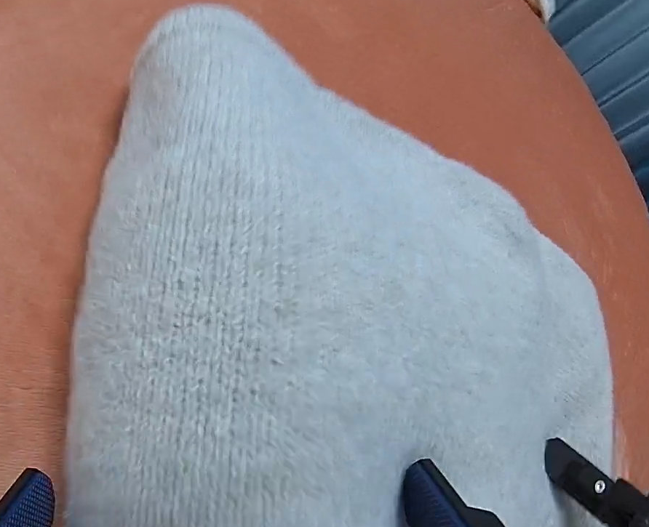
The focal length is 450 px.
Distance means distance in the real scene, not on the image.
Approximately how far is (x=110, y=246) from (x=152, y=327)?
32mm

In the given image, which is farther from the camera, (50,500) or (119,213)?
(119,213)

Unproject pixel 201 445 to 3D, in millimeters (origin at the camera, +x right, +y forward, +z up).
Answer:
(-27, 91, -41)

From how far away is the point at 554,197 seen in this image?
45.0 cm

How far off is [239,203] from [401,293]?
61 millimetres

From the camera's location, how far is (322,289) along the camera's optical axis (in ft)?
0.412

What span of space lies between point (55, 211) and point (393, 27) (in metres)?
0.359

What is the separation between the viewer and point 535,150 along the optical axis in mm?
477

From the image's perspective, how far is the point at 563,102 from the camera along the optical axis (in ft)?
2.438

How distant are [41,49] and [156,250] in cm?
14.3

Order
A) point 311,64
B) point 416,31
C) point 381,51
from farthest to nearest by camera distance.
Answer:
point 416,31
point 381,51
point 311,64

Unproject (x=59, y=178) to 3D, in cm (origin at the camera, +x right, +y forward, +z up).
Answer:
(-9.7, 14.6, 3.6)

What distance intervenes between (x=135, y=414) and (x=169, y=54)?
0.419ft

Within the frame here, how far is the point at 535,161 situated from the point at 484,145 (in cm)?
12.1

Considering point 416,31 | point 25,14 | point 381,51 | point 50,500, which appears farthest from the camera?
point 416,31

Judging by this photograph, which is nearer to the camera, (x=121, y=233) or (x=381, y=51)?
(x=121, y=233)

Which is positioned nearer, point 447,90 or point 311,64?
point 311,64

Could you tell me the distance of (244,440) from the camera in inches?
3.76

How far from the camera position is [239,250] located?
118 mm

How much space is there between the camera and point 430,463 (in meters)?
0.116

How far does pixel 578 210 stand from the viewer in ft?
1.640

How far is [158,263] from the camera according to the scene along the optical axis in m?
0.112

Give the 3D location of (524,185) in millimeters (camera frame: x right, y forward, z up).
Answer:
(195, 401, 80)
